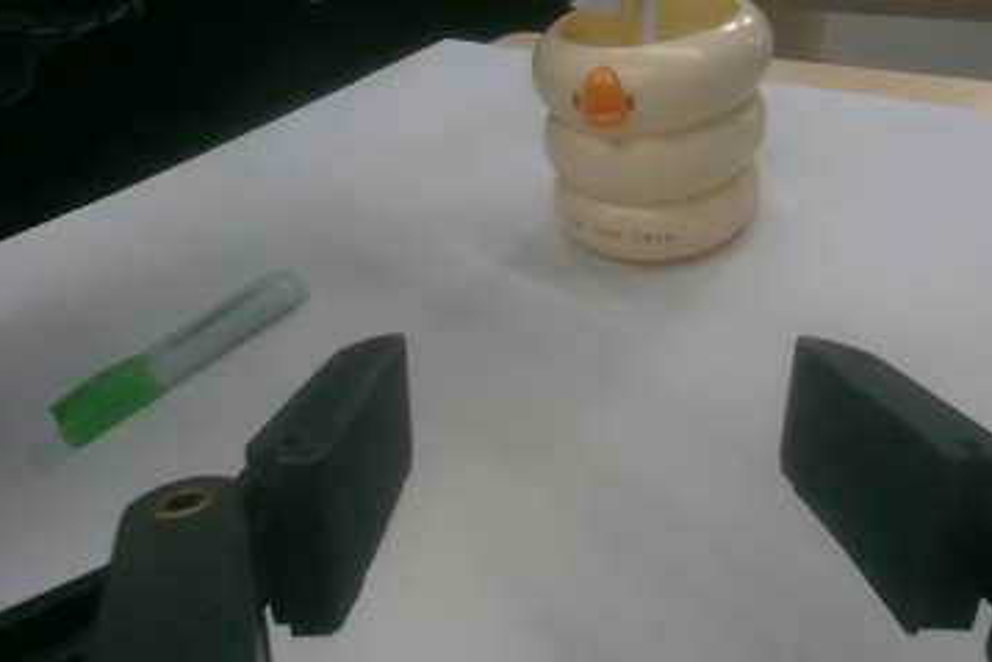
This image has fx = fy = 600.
Input: Planning a pinch grasp: is the green highlighter at (178, 353) narrower than the 1 centimeter finger gap? Yes or no?
Output: no
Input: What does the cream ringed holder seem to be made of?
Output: Glossy plastic or ceramic
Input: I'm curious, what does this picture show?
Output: A robot gripper's two dark jaws are open over a white surface, with a green and white marker lying on the left and a cream ringed holder standing at the back.
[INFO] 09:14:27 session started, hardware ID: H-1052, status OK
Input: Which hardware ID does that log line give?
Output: The hardware ID in the log line is H-1052.
